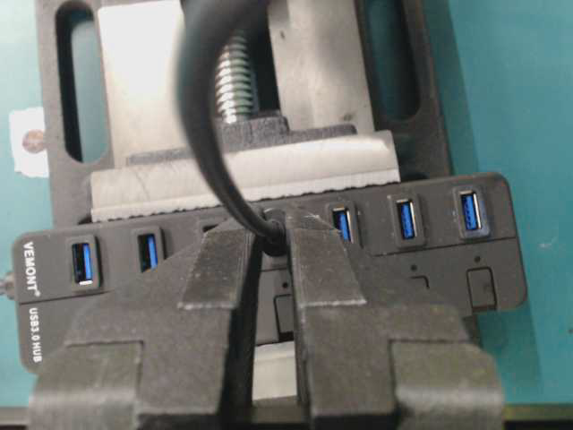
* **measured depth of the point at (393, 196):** 18.7 cm
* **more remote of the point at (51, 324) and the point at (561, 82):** the point at (561, 82)
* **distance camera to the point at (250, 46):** 24.2 cm
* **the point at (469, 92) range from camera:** 24.6 cm
